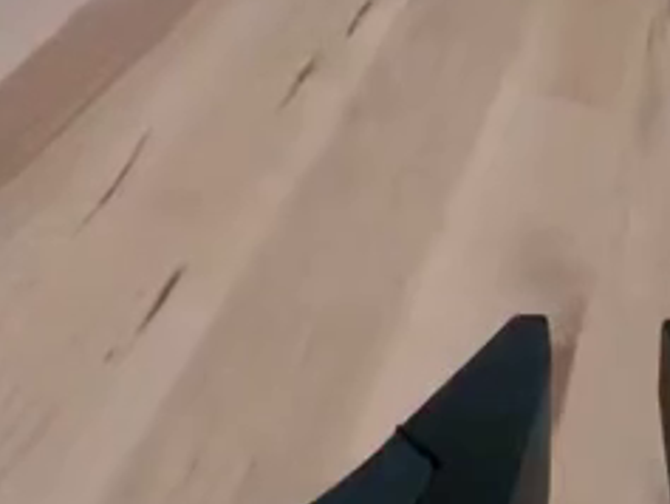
* **the surface at (x=493, y=479) depth (from camera):** 6.7 cm
* **line length the surface at (x=106, y=426) to the surface at (x=515, y=499):** 15.9 cm
* **measured distance the surface at (x=450, y=318) to the surface at (x=493, y=479):** 17.3 cm
* **the surface at (x=515, y=499)-the surface at (x=450, y=318) closer to camera:** the surface at (x=515, y=499)
* **distance from camera to the surface at (x=592, y=397):** 22.5 cm
* **distance camera to the surface at (x=106, y=426):** 21.3 cm
